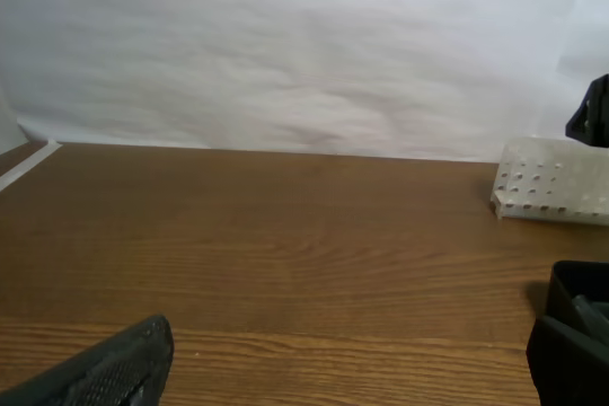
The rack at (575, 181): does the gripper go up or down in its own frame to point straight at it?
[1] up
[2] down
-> 2
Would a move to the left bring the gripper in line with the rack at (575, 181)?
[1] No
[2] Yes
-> 1
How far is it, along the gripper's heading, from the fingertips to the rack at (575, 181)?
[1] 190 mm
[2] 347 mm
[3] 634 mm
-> 2
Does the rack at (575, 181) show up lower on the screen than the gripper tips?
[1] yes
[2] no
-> 2
